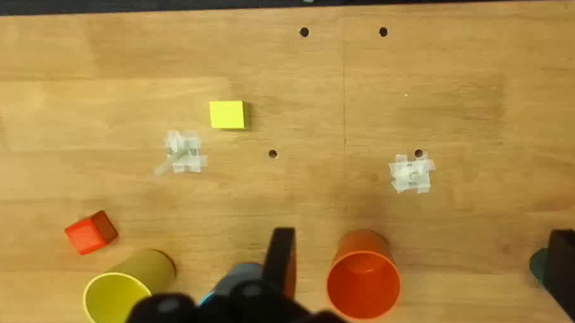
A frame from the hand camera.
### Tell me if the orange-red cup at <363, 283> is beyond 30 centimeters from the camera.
yep

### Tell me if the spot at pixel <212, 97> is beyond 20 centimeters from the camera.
yep

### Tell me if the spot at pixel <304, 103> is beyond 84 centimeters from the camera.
nope

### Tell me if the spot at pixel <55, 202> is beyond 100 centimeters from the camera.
nope

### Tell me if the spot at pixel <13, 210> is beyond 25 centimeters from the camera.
yep

